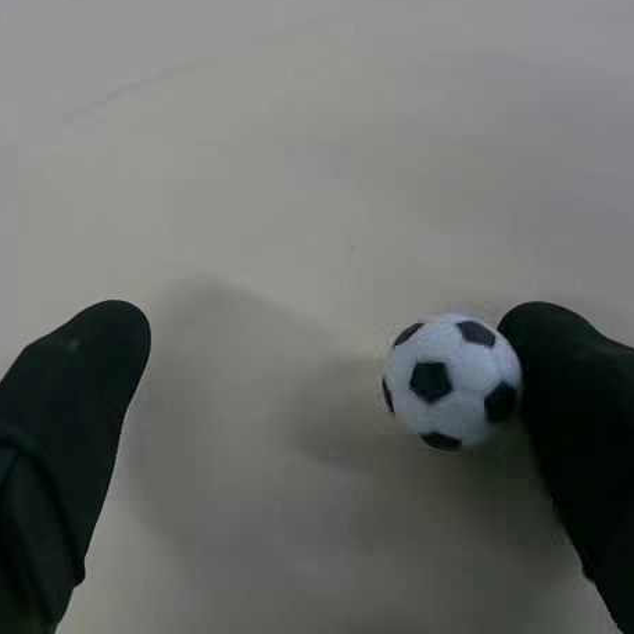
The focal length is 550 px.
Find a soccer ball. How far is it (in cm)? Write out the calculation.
Position in the image: (452, 380)
Edges: (405, 329), (498, 427)
Apparent size = sqrt((498 - 405)**2 + (427 - 329)**2) = 135 px
Real size ~ 2.1 cm
Distance from the camera = focal length * real size / apparent size = 550 * 2.1 / 135 = 8.6 cm
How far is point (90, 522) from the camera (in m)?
0.071
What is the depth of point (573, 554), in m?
0.077
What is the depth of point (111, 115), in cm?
17.9
